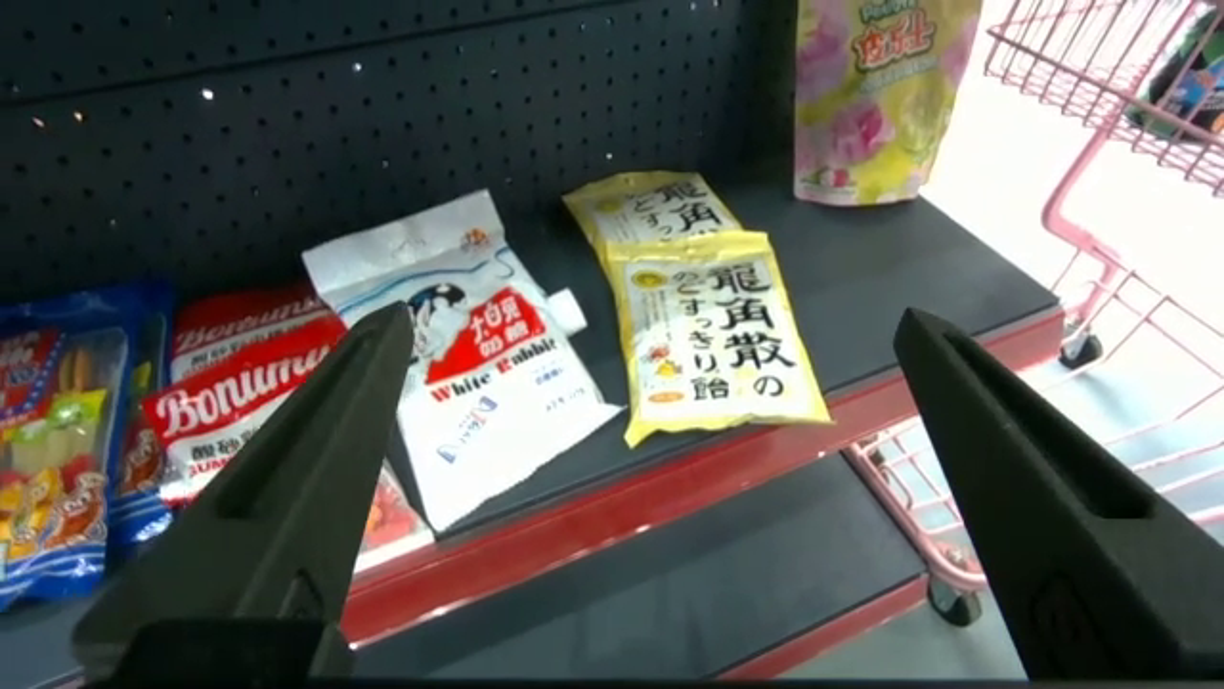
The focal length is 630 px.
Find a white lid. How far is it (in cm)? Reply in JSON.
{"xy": [563, 305], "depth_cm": 45.6}
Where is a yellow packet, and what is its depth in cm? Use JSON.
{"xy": [712, 345], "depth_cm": 43.5}
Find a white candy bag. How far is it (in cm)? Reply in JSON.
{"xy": [503, 404], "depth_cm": 39.7}
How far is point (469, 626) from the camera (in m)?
0.710
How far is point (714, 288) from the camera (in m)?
0.473
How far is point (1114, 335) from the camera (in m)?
1.027
